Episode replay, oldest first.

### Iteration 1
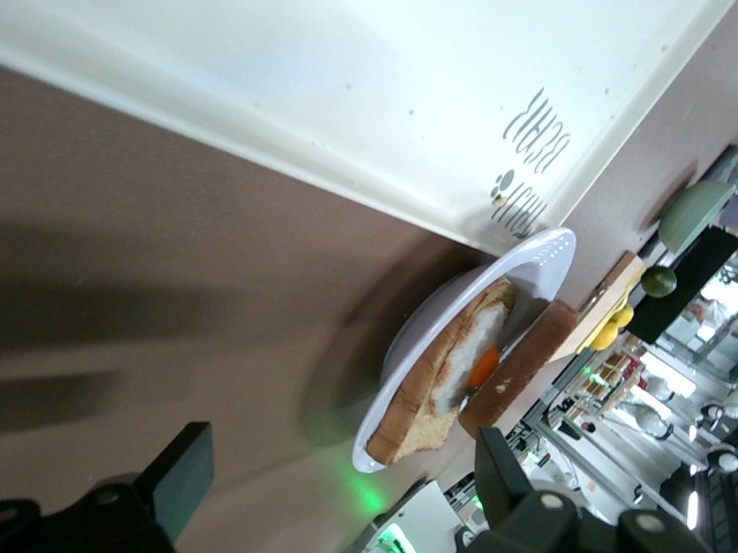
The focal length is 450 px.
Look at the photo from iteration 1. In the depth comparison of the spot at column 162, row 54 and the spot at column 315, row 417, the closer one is the spot at column 162, row 54.

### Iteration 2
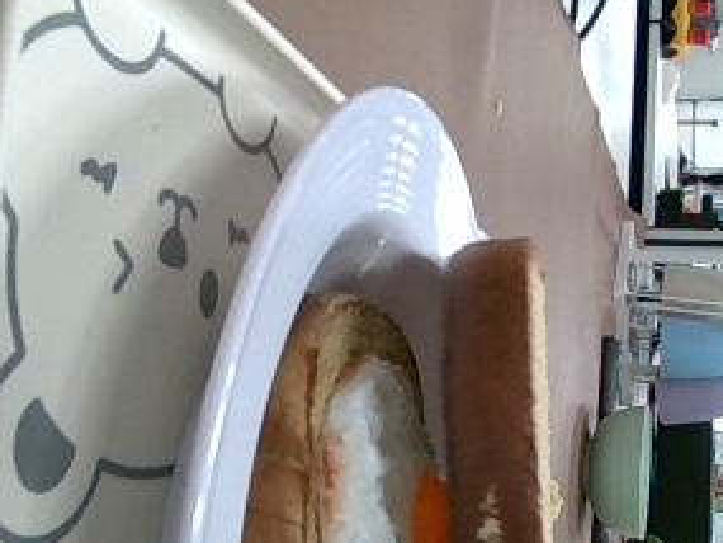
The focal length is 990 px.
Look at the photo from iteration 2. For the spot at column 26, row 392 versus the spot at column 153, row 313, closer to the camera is the spot at column 26, row 392.
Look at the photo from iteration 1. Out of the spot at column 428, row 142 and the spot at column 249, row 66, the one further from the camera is the spot at column 428, row 142.
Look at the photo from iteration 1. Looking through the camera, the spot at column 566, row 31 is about 202mm away.
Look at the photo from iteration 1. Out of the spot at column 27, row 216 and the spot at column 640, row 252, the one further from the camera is the spot at column 640, row 252.
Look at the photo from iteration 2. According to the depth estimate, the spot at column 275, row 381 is 198mm from the camera.
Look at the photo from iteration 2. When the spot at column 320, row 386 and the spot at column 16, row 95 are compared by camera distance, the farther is the spot at column 320, row 386.
